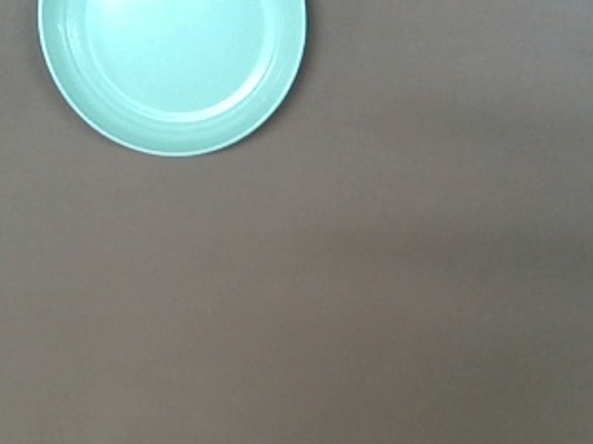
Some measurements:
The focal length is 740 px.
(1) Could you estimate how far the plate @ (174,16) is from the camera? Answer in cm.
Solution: 55.6 cm.
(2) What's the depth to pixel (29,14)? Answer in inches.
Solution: 21.9 in.
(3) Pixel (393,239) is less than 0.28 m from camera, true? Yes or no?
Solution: No.
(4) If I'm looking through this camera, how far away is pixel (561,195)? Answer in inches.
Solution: 24.1 in.
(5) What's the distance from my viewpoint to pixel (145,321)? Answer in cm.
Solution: 63.3 cm.
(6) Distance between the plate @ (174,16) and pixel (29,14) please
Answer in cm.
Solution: 11.2 cm.
